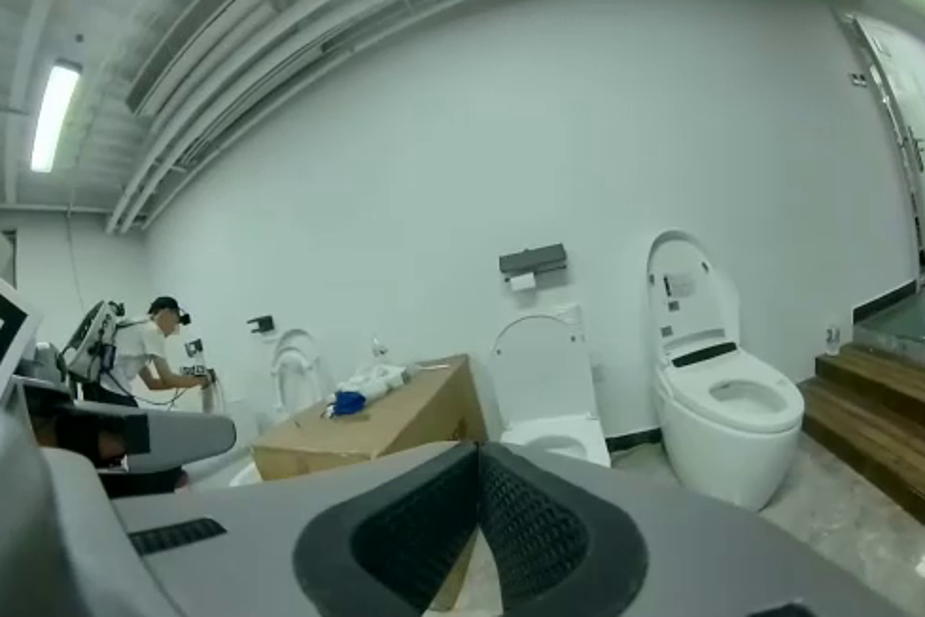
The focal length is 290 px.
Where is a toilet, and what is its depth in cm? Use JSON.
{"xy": [547, 394], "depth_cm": 100.9}
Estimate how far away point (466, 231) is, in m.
1.31
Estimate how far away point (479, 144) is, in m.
1.25
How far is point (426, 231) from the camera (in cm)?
134.6
